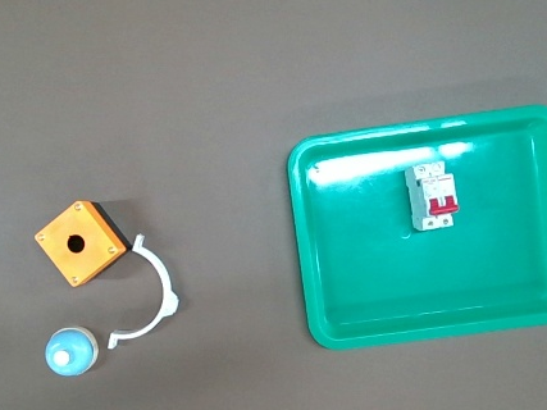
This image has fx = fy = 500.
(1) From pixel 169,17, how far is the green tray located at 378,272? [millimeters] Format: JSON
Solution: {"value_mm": 418}
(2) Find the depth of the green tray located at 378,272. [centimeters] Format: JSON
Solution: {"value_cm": 63.2}
